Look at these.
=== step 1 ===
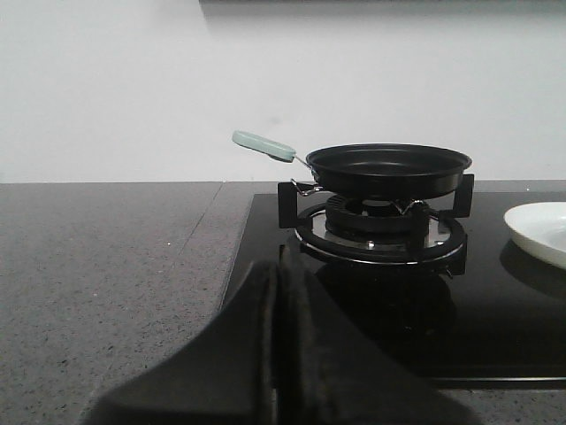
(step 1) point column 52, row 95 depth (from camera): 695 mm
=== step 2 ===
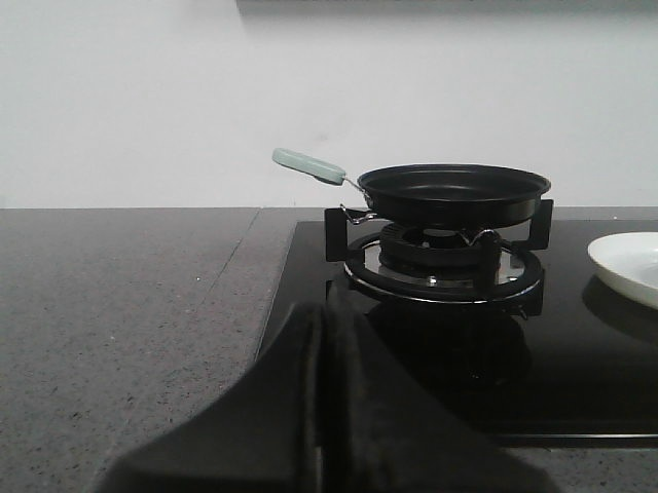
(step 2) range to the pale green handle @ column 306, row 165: 396 mm
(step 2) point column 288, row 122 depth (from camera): 704 mm
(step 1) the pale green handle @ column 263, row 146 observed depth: 396 mm
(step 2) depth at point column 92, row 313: 399 mm
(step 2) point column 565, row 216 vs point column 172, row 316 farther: point column 565, row 216
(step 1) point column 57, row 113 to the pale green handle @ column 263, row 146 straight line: 470 mm
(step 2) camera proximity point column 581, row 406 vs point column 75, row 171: point column 581, row 406
